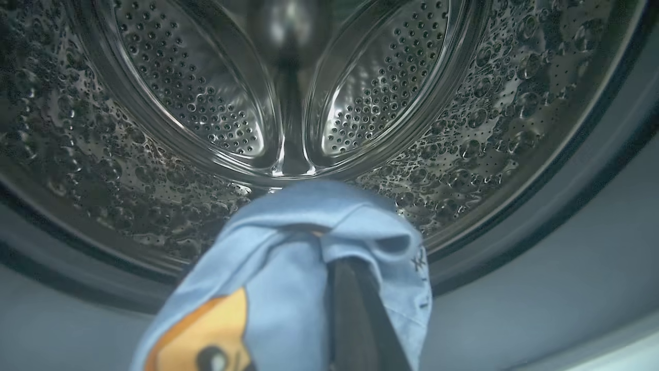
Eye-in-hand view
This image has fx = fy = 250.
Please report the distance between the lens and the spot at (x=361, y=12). 32.6 centimetres
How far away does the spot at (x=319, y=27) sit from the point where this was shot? 32.6 centimetres
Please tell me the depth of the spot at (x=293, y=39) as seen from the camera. 33.2 centimetres
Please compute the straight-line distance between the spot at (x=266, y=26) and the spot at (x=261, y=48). 2.9 centimetres
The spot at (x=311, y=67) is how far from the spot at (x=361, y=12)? 9.4 centimetres
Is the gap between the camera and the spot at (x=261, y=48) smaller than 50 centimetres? yes
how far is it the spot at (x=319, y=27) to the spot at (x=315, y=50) 2.9 centimetres
